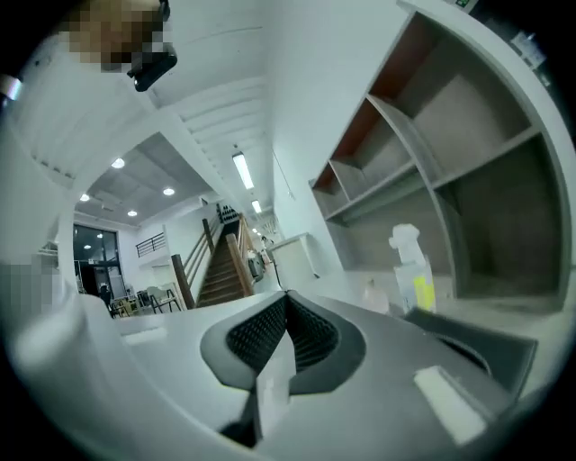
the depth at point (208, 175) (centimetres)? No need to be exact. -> Roughly 218 cm from the viewpoint.
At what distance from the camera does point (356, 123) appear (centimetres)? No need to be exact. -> About 36 cm.
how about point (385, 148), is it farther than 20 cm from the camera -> yes
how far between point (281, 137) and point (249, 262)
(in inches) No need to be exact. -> It's about 122 in.
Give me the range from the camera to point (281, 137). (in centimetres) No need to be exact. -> I'd estimate 138 cm.
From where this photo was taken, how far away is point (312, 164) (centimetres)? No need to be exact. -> Estimated at 96 cm.
